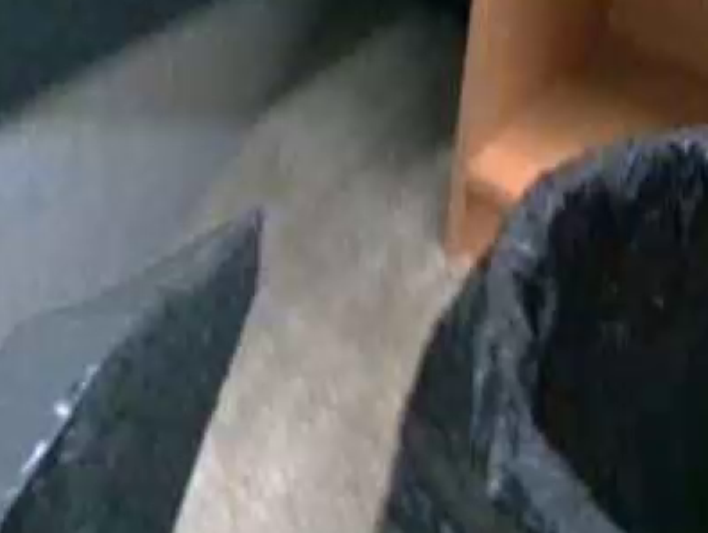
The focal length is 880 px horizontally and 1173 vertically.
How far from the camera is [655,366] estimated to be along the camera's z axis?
409 mm

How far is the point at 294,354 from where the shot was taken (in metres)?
0.658

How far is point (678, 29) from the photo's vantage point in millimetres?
862

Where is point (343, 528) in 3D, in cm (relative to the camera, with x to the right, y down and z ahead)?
(-0.4, 12.2, 56.4)

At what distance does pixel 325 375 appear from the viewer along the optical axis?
0.647 metres

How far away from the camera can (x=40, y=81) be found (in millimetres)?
474

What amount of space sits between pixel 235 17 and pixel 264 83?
10.6 cm

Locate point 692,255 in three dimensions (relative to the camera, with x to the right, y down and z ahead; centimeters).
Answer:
(15.6, -0.4, 38.7)

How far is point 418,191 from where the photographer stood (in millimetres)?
799

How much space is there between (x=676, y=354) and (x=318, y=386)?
293 millimetres

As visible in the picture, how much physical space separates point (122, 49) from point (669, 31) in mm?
578

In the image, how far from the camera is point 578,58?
0.852 metres

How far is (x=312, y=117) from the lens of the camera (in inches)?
33.43

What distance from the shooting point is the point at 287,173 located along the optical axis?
789mm

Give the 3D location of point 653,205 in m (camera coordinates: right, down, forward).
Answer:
(0.132, -0.020, 0.374)
